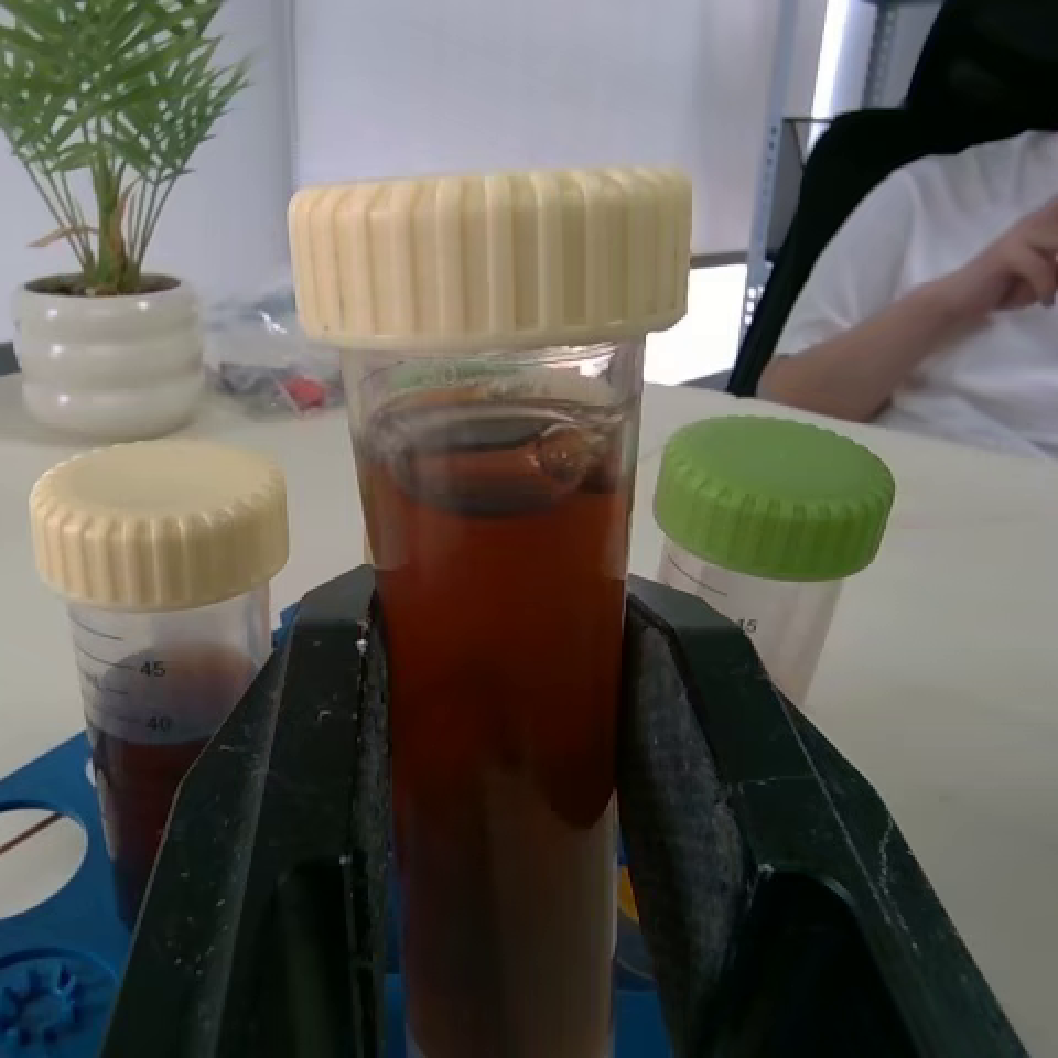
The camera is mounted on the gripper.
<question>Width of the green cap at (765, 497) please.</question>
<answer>33 mm or so.</answer>
